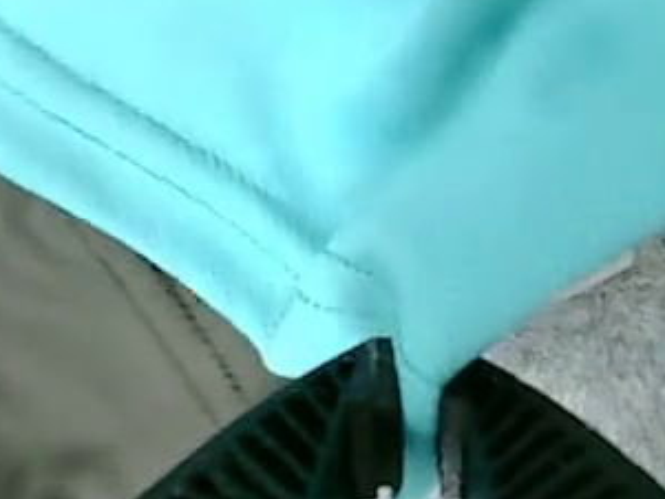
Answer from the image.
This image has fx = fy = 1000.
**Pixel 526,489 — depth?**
Approximately 10.1 centimeters.

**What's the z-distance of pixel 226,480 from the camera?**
10.4 centimeters from the camera.

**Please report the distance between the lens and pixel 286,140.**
It's 15.3 centimeters away.

